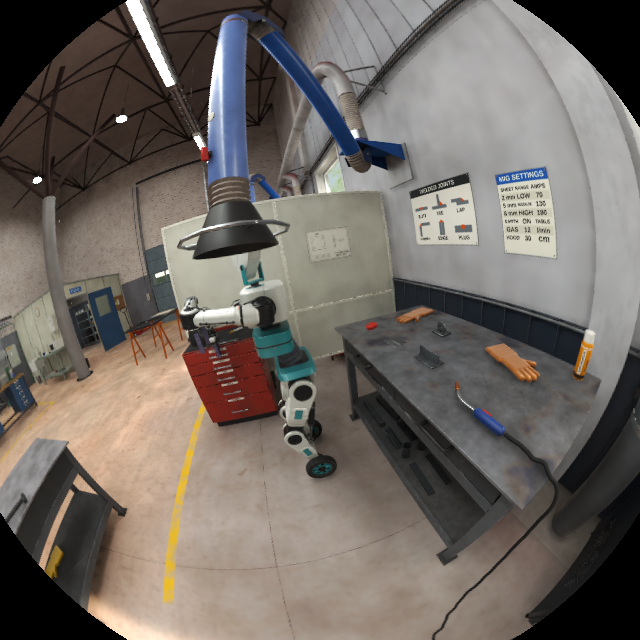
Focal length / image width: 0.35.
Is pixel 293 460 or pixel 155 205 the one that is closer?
pixel 293 460

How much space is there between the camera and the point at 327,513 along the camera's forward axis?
3.301 ft

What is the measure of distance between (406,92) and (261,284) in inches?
80.43

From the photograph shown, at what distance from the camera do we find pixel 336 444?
157.0cm

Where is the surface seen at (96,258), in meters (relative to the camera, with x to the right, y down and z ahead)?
(-9.719, -2.674, 6.049)

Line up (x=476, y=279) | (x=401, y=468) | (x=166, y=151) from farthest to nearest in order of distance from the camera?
(x=166, y=151) > (x=476, y=279) > (x=401, y=468)

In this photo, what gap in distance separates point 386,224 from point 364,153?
93.5 cm

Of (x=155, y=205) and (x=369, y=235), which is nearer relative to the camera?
(x=369, y=235)

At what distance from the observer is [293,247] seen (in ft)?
6.729

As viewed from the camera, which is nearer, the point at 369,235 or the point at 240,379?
the point at 240,379

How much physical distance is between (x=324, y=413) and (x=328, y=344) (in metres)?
0.752

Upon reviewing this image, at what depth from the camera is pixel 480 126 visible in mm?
752

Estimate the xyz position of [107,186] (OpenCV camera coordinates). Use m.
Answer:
(-9.199, -5.779, 5.320)

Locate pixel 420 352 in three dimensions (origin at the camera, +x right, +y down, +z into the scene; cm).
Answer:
(49.4, 16.0, 102.4)

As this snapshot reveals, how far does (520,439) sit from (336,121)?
6.444 ft

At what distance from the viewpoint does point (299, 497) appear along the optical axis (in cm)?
114.3

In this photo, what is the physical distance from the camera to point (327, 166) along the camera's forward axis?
3.609 meters

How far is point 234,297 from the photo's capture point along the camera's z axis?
2035 mm

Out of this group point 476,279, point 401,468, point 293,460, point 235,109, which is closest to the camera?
point 235,109

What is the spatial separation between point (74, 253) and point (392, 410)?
1305.3 cm

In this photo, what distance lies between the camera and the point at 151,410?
2.181m

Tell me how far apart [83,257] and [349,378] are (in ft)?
39.509

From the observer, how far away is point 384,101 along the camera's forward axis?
1396 millimetres
